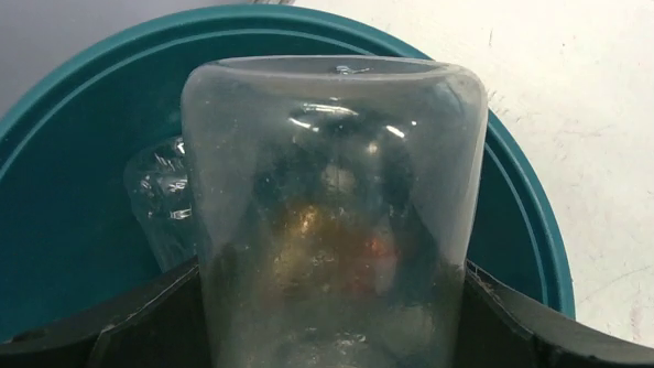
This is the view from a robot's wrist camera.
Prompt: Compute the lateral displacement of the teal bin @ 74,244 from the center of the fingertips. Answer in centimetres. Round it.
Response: 14 centimetres to the left

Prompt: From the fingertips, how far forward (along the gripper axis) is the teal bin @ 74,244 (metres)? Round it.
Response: 0.04 metres

